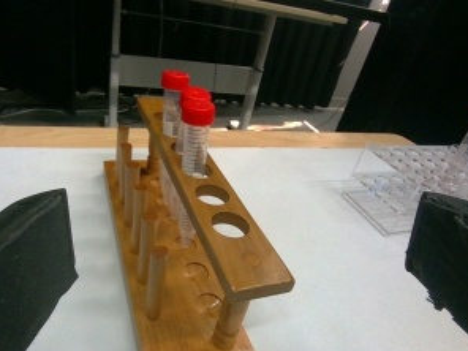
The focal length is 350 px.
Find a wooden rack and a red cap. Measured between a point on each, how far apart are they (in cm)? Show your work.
Wooden rack: pixel (193, 283), depth ~ 24.7 cm
Red cap: pixel (198, 109), depth ~ 21.1 cm
Gap in the image plane ~ 11.7 cm
Depth gap = 24.7 - 21.1 = 3.6 cm
Total distance = sqrt(gap in the image plane**2 + depth gap**2) = sqrt(11.7**2 + 3.6**2) = 12.2 cm
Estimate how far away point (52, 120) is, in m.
1.772
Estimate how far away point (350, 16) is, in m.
1.231
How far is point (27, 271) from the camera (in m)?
0.070
